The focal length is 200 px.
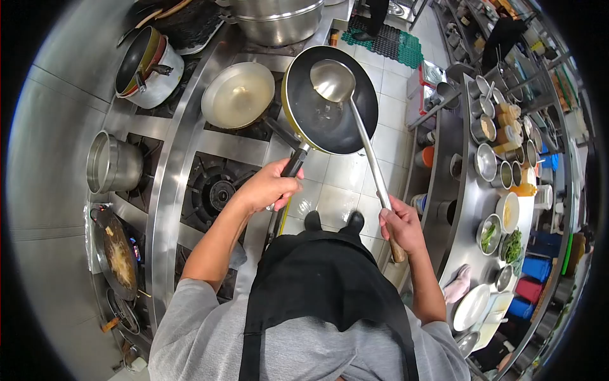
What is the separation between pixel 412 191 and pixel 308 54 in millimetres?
1152

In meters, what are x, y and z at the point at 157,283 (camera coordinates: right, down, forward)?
(-0.636, 0.424, 0.590)

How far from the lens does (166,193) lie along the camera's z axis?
0.648 m

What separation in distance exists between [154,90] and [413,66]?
2022 millimetres

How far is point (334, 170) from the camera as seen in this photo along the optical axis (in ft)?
4.616

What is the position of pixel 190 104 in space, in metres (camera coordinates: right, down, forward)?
(-0.454, -0.329, 0.641)

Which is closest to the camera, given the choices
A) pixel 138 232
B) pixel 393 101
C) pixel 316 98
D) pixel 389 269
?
pixel 316 98

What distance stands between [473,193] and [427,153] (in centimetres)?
61.1

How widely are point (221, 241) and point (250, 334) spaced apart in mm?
201

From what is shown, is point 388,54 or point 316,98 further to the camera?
point 388,54

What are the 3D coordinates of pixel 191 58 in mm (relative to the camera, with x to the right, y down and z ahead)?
(-487, -558, 611)

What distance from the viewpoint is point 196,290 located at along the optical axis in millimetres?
273

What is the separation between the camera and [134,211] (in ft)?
1.851

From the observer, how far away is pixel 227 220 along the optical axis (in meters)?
0.334

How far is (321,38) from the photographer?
706mm

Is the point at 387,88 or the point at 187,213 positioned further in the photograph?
the point at 387,88

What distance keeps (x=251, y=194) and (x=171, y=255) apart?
65.4cm

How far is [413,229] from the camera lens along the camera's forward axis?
35.7 centimetres

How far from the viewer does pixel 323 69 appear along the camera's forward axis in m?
0.429

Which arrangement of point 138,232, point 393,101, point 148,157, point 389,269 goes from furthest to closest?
point 393,101 > point 389,269 > point 148,157 > point 138,232

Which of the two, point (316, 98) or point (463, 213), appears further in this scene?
point (463, 213)

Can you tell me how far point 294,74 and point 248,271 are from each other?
66.1cm

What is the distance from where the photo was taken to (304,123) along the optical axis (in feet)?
1.550
